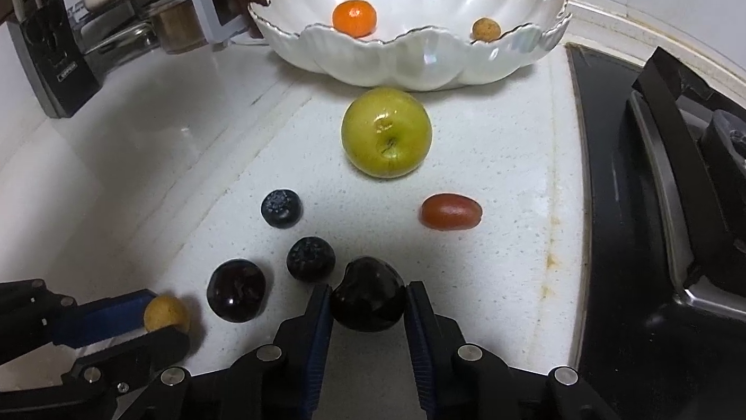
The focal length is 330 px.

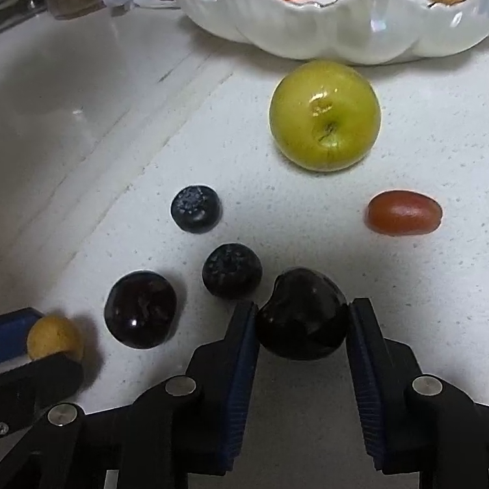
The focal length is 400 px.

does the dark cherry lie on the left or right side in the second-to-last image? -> Left.
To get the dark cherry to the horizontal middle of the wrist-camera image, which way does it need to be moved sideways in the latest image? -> Right.
